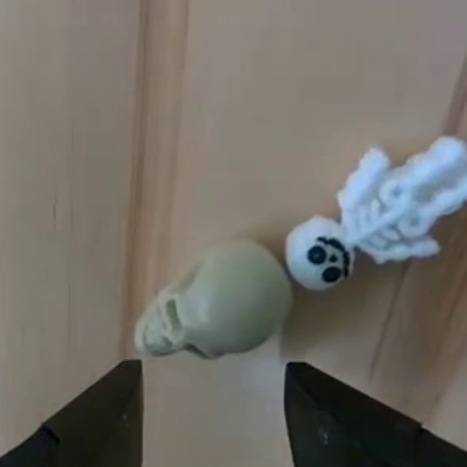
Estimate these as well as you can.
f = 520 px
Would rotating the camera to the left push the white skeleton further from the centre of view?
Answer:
Yes
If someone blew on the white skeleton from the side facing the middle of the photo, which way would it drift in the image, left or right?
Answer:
Right
